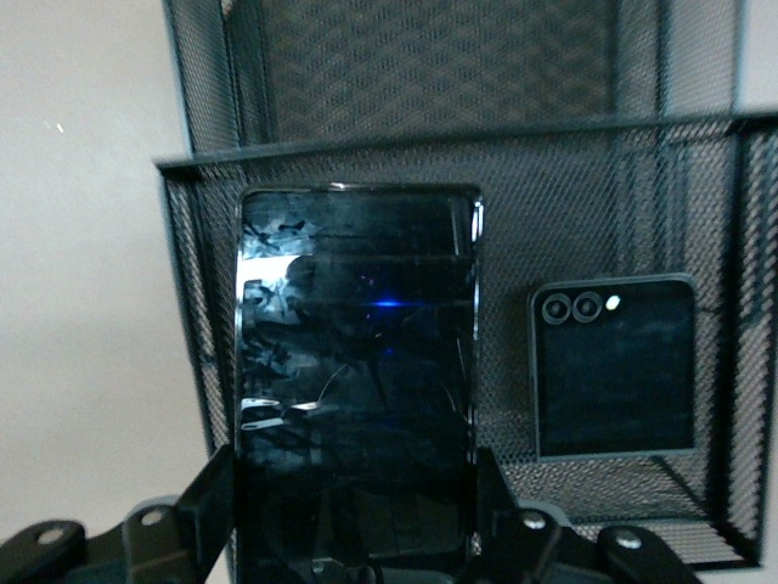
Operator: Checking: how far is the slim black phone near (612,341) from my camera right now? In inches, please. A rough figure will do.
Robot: ~8 inches
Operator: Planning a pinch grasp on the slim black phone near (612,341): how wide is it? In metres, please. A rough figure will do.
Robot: ~0.07 metres
